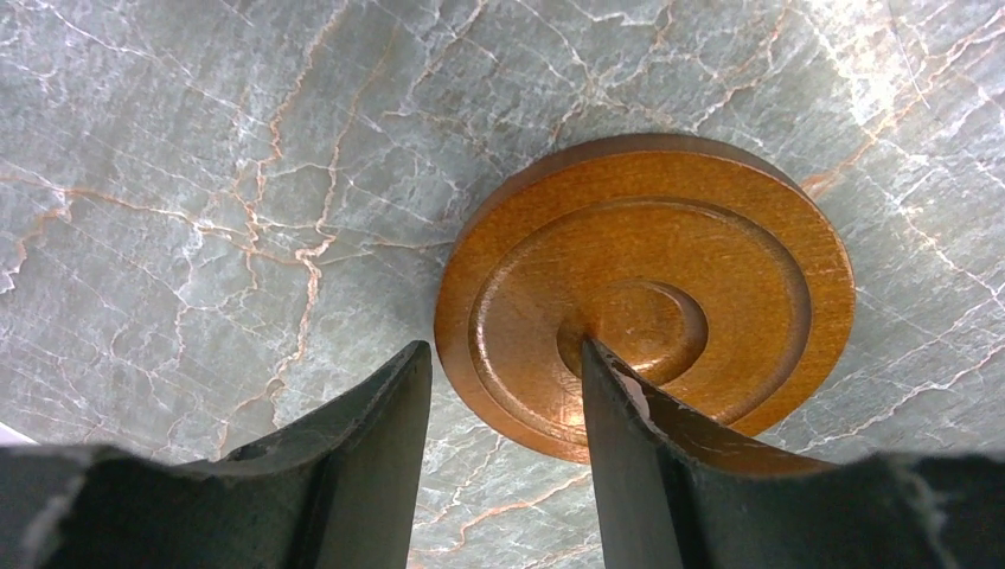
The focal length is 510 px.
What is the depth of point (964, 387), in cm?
15.4
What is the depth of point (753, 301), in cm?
13.0
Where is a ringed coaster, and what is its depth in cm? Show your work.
Position in the image: (651, 245)
Edges: (435, 326), (846, 259)
Apparent size = √((846 - 435)² + (326 - 259)²) = 416 px
Actual size ≈ 10.3 cm
Distance = focal length · actual size / apparent size = 510 · 10.3 / 416 = 12.6 cm
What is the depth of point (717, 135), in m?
0.12
